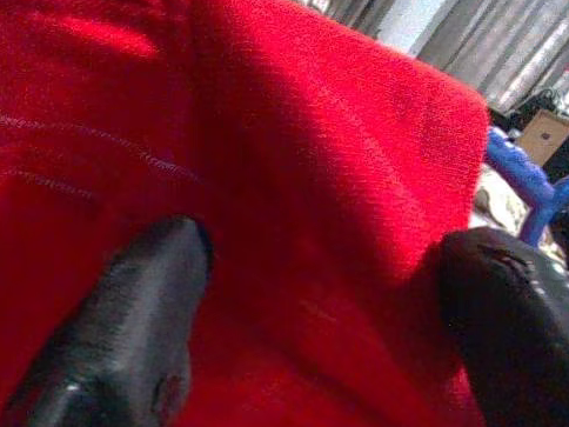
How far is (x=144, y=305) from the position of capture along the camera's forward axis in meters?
0.067

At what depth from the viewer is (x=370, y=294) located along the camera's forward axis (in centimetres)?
9.3

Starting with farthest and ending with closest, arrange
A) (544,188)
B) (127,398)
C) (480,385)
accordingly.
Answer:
(544,188)
(480,385)
(127,398)

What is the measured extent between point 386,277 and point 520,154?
73 mm

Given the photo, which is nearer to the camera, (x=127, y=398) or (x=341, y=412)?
(x=127, y=398)

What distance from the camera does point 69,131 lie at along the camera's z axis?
105mm

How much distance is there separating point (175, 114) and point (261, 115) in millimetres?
22

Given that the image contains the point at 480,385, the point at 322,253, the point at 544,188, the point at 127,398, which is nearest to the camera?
the point at 127,398

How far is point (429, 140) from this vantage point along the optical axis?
105 millimetres

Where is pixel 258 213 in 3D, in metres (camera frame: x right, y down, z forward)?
(-0.006, 0.000, 0.106)

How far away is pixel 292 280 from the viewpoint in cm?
10.8

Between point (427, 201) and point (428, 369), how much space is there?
0.111 ft

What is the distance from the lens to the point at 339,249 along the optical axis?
0.094 metres

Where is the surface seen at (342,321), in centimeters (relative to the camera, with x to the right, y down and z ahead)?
(1.3, 2.4, 10.5)

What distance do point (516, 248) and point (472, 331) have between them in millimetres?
16

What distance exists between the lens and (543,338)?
0.064 m

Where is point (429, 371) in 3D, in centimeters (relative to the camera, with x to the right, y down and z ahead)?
(2.8, 3.1, 9.3)

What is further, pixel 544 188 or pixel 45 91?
pixel 544 188

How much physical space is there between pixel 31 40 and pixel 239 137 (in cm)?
4.9

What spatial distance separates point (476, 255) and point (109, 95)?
0.081 metres

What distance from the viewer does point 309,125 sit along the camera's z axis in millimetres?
91

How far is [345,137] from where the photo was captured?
0.300 ft

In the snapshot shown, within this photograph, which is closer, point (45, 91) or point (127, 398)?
point (127, 398)
